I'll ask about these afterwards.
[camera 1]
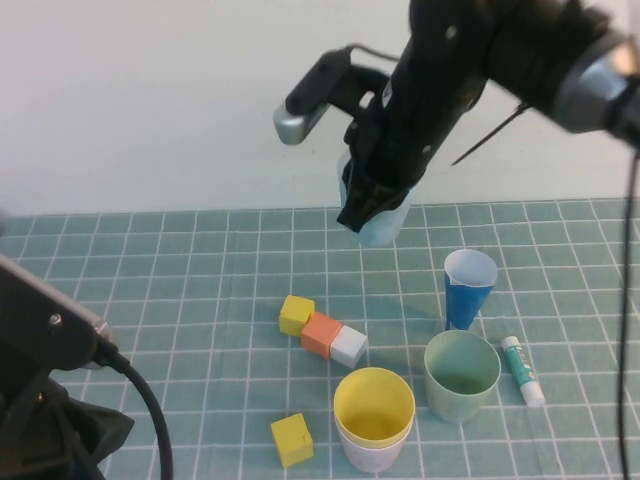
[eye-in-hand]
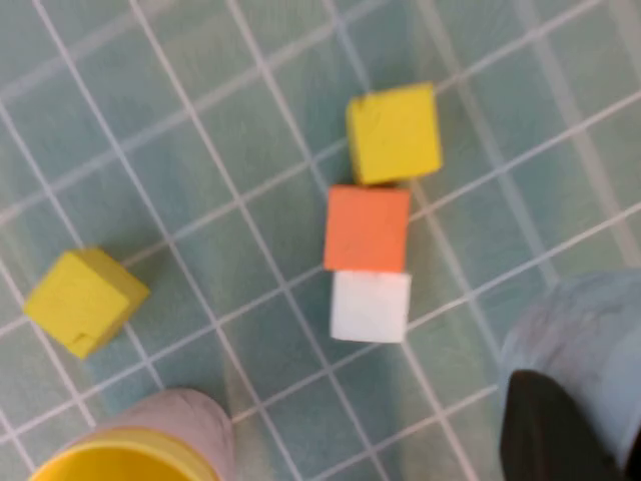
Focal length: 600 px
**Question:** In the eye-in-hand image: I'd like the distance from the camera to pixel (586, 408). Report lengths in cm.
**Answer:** 10.1 cm

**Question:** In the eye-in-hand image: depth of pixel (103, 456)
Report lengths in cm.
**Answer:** 26.9 cm

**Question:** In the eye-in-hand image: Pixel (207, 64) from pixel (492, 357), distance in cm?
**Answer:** 20.1 cm

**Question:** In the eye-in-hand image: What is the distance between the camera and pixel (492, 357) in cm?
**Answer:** 30.5 cm

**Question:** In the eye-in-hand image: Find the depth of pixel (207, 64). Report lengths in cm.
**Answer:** 29.0 cm

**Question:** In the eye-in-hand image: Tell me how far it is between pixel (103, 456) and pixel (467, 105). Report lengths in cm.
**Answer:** 23.3 cm

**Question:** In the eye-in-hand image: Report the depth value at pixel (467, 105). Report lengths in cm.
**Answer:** 29.4 cm

